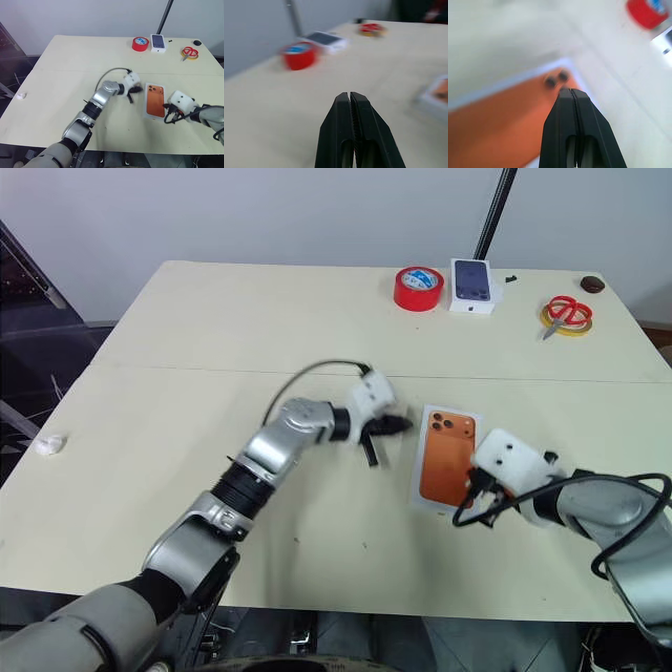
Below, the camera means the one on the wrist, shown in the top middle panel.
Of the red tape roll @ (297,55) and the spot at (442,104), the more remote from the camera is the red tape roll @ (297,55).
The Euclidean distance from the red tape roll @ (297,55) to the spot at (380,33) measures 34.9 centimeters.
Looking through the camera, the spot at (342,113) is about 6.9 centimeters away.
The z-distance from the camera to the spot at (380,33) is 54.5 centimeters.
The spot at (350,116) has a depth from the camera of 6.7 centimeters.
When the spot at (359,149) and the spot at (429,88) are compared by camera distance, the farther is the spot at (429,88).
Measured point to point, the spot at (442,104) and the spot at (350,116) are 22.1 centimeters apart.
Looking through the camera, the spot at (347,96) is about 8.5 centimeters away.
